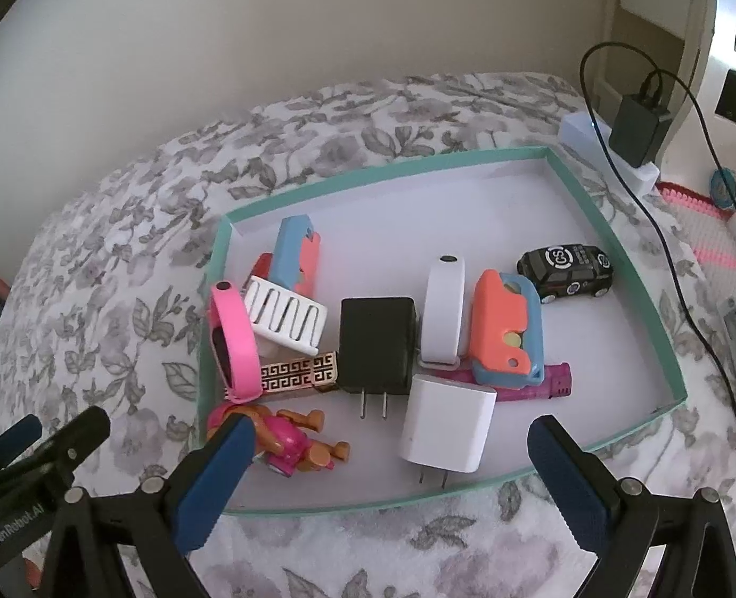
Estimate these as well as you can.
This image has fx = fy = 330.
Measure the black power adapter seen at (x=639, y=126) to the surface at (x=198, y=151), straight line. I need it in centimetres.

54.0

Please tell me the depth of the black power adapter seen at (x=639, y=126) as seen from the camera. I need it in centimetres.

18.1

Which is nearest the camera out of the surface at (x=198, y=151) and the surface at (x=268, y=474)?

surface at (x=268, y=474)

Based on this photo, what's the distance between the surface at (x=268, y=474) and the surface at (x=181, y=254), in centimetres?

23.2

